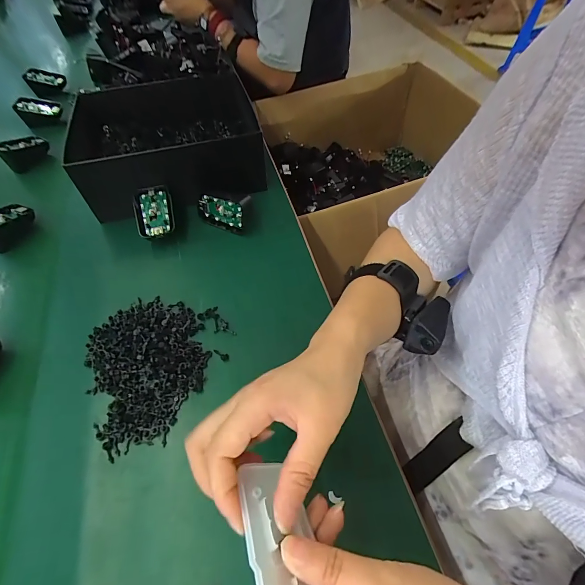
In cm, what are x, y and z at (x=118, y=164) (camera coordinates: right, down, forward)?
(-19.8, -14.5, 37.8)

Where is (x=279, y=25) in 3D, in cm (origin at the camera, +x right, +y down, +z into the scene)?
(-2.4, -50.6, 63.0)

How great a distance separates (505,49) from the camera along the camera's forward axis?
1.80 meters

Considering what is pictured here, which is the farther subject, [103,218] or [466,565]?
[103,218]

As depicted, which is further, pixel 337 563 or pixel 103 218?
pixel 103 218

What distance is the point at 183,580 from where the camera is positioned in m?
0.23

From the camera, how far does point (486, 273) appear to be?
0.23 meters

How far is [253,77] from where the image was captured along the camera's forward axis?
2.357ft

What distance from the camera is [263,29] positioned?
0.65 meters

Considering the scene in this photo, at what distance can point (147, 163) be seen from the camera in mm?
388

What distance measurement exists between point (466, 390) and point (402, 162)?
2.666ft

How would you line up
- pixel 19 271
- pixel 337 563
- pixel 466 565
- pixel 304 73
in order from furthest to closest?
pixel 304 73, pixel 19 271, pixel 466 565, pixel 337 563

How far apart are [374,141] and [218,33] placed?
0.47m

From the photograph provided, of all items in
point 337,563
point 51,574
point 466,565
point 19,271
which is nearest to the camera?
point 337,563

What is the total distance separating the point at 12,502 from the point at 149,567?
0.423 ft

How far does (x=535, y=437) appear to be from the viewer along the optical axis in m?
0.20

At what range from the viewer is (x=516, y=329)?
19.9 centimetres

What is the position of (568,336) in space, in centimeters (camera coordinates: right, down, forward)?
(14.8, 2.4, 17.9)

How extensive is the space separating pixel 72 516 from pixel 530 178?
0.40 m

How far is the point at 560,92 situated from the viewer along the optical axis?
0.588 ft

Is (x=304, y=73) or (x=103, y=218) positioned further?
(x=304, y=73)

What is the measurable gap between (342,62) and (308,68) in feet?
0.52

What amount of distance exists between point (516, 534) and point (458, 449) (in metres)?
0.07
